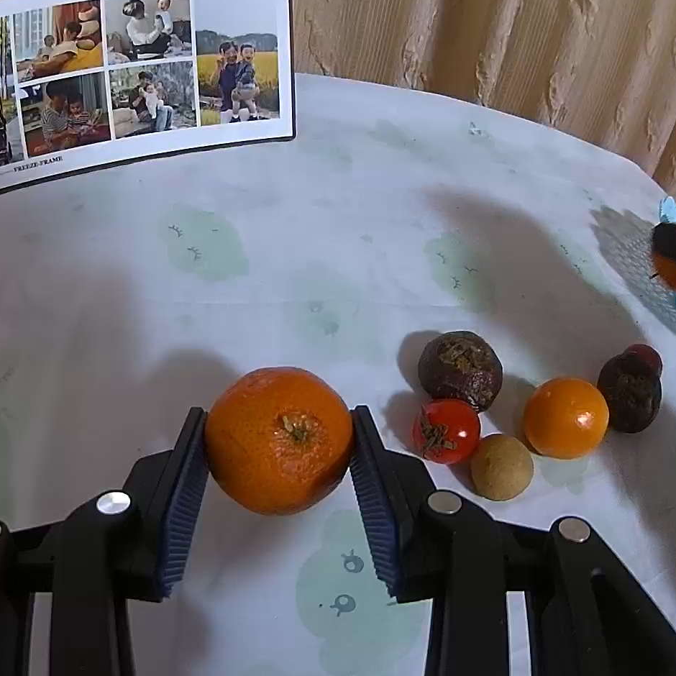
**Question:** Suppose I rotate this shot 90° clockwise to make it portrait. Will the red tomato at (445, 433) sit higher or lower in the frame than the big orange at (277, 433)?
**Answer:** lower

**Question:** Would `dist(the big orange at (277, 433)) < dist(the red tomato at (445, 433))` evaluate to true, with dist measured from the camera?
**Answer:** yes

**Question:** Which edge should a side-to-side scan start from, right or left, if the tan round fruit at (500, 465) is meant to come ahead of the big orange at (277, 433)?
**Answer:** right

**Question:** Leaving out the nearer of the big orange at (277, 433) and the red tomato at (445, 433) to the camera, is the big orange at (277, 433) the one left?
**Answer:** no

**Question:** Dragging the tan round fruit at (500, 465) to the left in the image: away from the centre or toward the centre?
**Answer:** toward the centre

